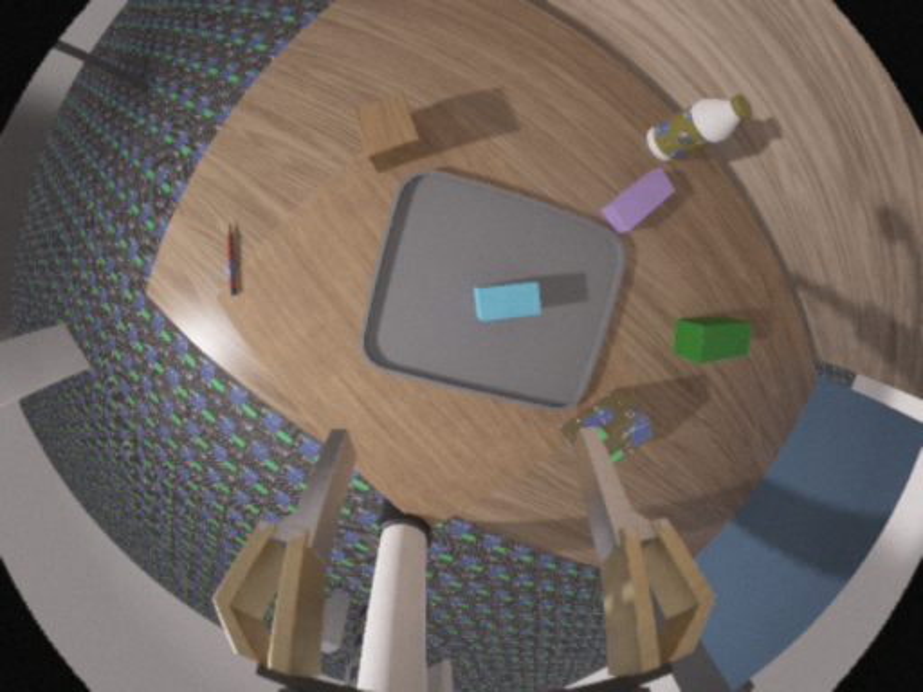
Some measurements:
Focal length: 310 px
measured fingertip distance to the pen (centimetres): 40.2
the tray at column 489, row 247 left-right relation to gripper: right
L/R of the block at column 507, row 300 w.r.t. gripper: right
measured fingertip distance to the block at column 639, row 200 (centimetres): 37.9
